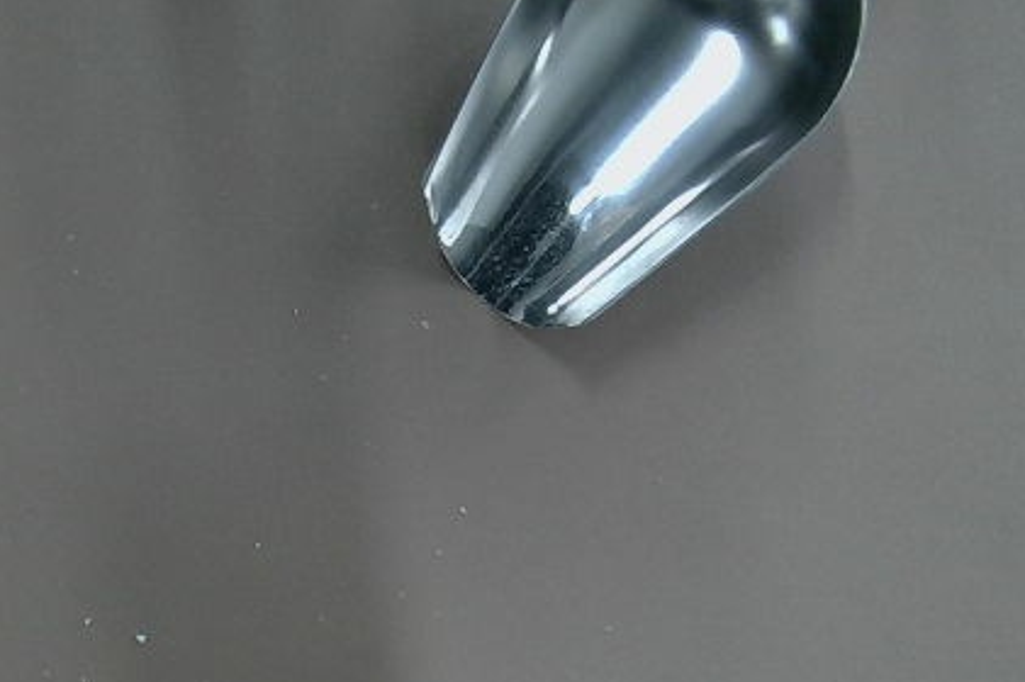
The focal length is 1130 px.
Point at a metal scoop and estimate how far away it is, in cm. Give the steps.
Position in the image: (643, 115)
Opposite edges: (507, 17), (765, 174)
Size in the image = √((765 − 507)² + (174 − 17)²) = 302 px
Actual size ≈ 9.1 cm
Depth = focal length × actual size / size in the image = 1130 × 9.1 / 302 = 34.0 cm
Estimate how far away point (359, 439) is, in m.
0.38
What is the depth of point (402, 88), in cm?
37.6
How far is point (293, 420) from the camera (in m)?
0.38
